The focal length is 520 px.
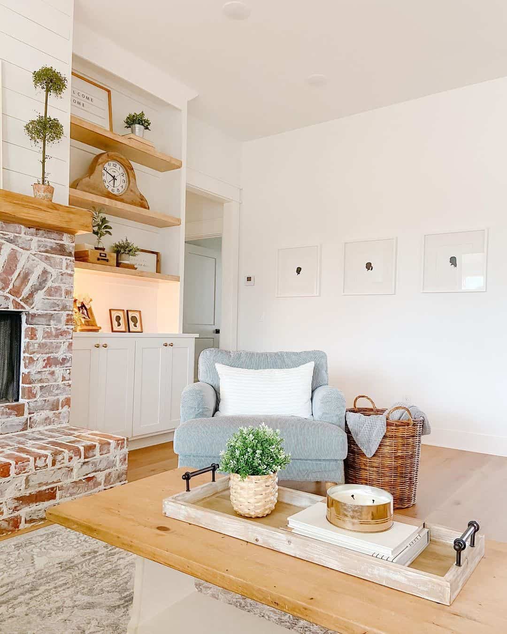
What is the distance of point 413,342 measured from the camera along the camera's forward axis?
4.39m

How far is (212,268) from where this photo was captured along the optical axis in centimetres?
706

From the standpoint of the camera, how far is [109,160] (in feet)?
12.8

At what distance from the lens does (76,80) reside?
12.5 ft

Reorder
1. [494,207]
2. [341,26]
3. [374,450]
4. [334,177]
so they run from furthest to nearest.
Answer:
[334,177], [494,207], [341,26], [374,450]

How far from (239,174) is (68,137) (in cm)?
259

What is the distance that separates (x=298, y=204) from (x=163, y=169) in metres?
1.39

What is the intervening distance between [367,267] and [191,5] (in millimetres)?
2488

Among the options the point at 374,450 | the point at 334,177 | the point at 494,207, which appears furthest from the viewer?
the point at 334,177

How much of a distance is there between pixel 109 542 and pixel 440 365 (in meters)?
3.51

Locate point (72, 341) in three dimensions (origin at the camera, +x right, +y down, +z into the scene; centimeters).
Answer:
(-115, 16, 330)

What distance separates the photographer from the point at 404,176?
4496 mm

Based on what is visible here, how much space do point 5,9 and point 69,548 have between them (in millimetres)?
2836

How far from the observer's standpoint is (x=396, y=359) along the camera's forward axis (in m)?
4.47

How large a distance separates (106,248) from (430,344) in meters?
2.75

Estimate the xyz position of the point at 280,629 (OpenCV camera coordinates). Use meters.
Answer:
(0.08, 0.86, 1.42)

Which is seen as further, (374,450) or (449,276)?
(449,276)

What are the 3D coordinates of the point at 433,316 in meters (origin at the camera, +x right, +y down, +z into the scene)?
(1.48, -0.01, 4.29)

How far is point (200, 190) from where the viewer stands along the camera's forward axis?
509 centimetres

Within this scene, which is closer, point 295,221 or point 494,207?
point 494,207

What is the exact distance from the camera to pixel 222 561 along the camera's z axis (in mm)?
1140

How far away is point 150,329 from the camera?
449 centimetres

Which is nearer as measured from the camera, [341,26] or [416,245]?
[341,26]
